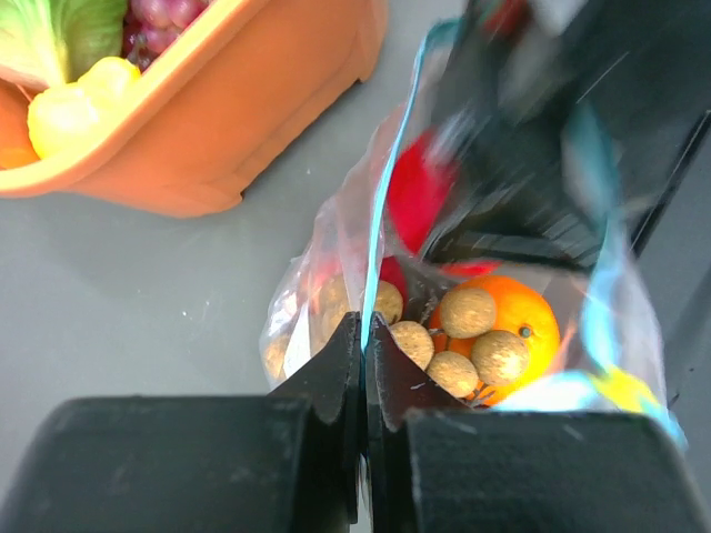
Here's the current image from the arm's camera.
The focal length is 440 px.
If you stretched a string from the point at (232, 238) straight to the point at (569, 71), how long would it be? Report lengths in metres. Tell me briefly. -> Just about 0.285m.
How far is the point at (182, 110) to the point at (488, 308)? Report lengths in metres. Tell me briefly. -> About 0.172m, straight-line.
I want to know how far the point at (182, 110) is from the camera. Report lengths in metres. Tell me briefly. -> It's roughly 0.200m from the lens.
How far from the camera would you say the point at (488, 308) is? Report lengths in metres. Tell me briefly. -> Maybe 0.211m.
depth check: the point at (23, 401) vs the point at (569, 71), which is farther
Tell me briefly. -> The point at (23, 401) is further.
